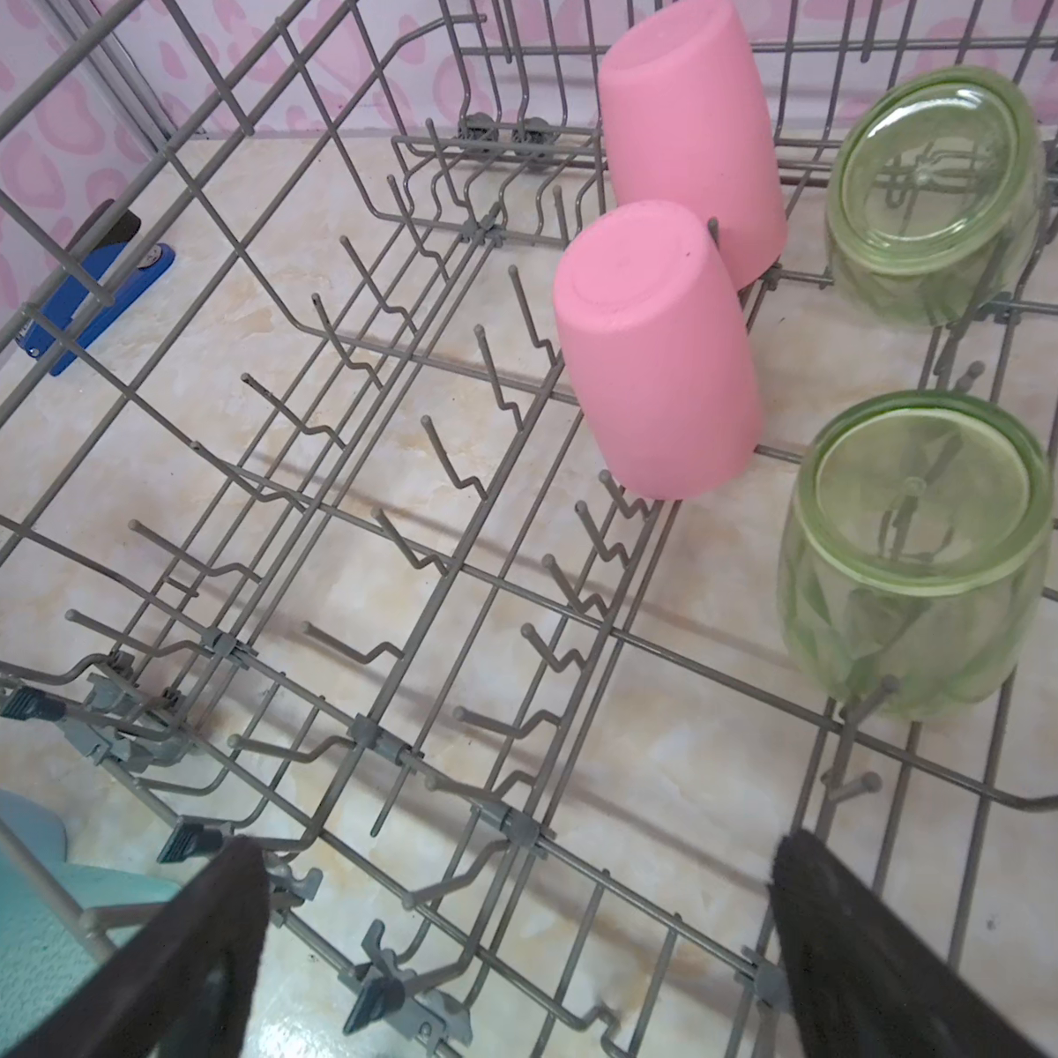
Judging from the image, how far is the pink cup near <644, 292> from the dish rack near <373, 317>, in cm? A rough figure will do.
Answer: 29 cm
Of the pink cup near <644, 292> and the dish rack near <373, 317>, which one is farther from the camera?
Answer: the dish rack
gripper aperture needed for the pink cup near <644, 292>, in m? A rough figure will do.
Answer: 0.07 m
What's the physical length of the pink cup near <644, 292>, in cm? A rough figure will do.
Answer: 12 cm
